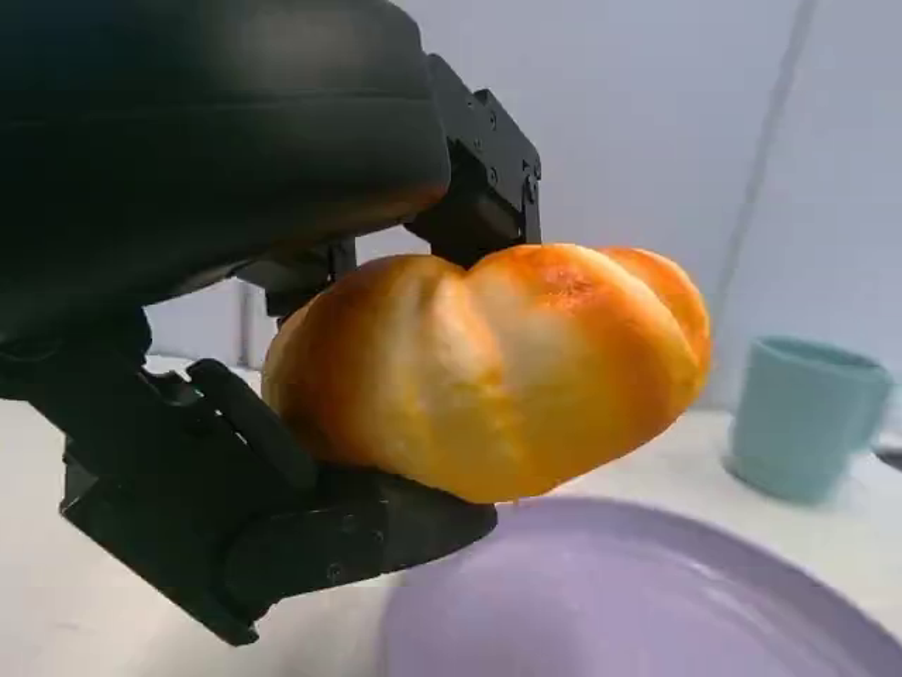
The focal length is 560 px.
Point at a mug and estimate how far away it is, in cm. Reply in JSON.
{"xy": [804, 415], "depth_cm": 34.7}
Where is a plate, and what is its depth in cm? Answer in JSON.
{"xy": [634, 608], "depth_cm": 24.8}
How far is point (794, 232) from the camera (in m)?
0.446
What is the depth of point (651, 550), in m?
0.279
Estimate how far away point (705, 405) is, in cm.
51.7
